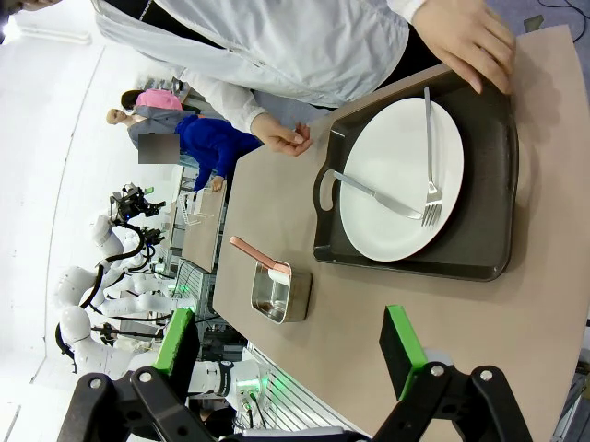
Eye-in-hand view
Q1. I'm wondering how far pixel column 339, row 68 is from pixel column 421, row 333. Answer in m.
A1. Approx. 0.493 m.

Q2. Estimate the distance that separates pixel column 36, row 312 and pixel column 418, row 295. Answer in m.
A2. Approx. 4.998 m.

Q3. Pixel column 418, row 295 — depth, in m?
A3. Approx. 0.441 m.

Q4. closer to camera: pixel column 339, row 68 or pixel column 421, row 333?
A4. Pixel column 421, row 333.

